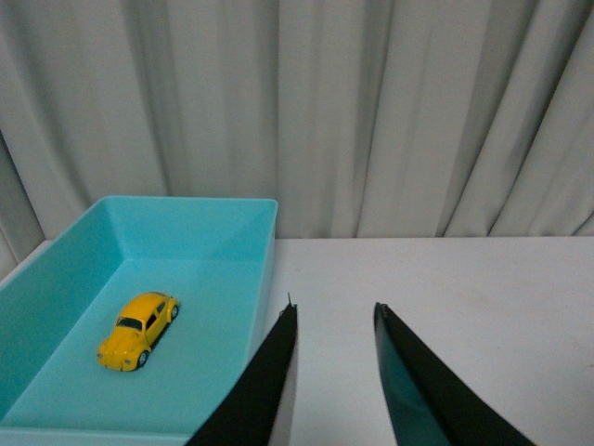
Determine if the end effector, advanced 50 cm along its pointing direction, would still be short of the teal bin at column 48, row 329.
nope

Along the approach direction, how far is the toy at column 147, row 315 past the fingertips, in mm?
220 mm along the approach axis.

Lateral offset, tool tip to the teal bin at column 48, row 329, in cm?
Looks like 27.8 cm left.

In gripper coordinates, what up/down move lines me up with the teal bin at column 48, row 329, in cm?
The gripper should go 22.5 cm down.

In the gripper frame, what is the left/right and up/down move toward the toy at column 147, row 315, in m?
Move the gripper 0.169 m left and 0.210 m down.

